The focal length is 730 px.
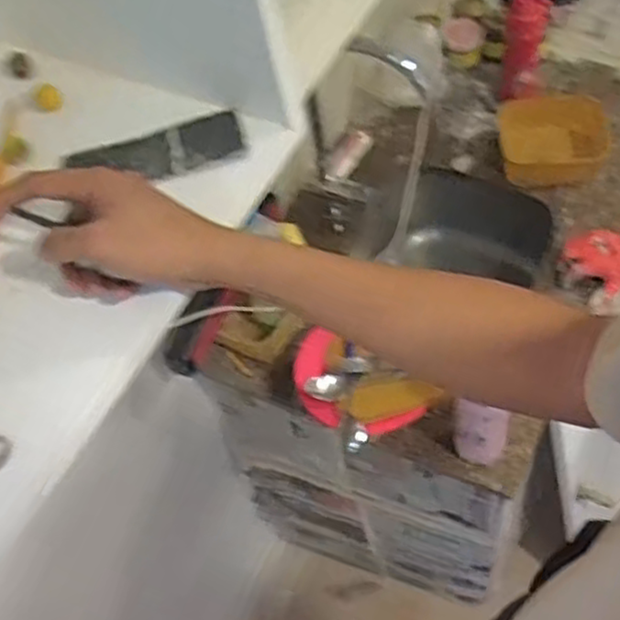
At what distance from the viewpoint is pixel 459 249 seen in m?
1.566

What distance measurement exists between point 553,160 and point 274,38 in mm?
946

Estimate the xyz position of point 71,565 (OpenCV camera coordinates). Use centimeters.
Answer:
(-55.5, 61.2, 177.4)

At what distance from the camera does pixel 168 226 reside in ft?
1.700

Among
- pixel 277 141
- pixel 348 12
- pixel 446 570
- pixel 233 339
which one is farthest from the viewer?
pixel 446 570

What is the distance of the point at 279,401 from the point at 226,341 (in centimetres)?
13.3

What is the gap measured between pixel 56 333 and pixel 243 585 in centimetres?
149.9

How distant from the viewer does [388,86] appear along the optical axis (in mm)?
1486

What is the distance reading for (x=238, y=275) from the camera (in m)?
0.513

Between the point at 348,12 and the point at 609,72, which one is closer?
the point at 348,12

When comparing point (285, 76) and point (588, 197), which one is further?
point (588, 197)

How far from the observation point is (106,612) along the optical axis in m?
1.767

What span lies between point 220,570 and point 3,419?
1490mm

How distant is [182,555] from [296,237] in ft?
3.389

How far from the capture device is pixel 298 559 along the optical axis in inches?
76.00

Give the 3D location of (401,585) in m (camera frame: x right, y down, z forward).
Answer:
(0.247, 0.748, 1.887)

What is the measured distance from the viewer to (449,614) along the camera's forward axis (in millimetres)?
1869

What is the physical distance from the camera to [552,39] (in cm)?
157.4

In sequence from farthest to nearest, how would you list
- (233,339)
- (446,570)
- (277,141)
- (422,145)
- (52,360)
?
1. (446,570)
2. (422,145)
3. (233,339)
4. (277,141)
5. (52,360)

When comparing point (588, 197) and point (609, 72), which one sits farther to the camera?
point (609, 72)

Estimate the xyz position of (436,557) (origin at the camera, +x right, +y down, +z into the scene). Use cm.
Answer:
(28.4, 55.7, 156.4)

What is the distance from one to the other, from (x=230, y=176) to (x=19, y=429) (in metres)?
0.252

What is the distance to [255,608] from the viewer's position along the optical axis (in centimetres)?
187.0
